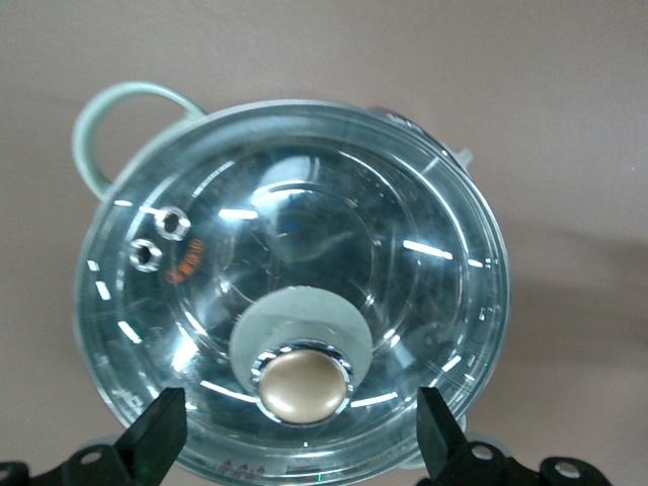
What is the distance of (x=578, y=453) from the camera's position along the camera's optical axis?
17.59 inches

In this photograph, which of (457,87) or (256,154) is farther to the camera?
(457,87)

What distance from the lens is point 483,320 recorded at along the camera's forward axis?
0.781ft

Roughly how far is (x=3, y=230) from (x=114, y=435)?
0.213 meters

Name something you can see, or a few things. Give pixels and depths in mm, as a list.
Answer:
- brass-coloured knob (302, 381): 171 mm

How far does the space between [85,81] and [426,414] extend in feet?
1.080

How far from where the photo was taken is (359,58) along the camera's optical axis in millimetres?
310

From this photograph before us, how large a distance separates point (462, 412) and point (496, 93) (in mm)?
255

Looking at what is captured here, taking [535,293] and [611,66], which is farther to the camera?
[535,293]

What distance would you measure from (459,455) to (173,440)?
3.83 inches

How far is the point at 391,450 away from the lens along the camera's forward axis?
239mm

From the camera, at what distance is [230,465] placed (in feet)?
0.772

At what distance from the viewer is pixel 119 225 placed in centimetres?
20.7

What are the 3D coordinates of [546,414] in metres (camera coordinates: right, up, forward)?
(0.241, -0.184, 0.429)

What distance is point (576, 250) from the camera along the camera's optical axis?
37.8 cm

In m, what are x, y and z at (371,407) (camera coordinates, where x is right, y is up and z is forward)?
(0.028, -0.101, 0.246)

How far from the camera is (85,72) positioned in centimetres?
29.5
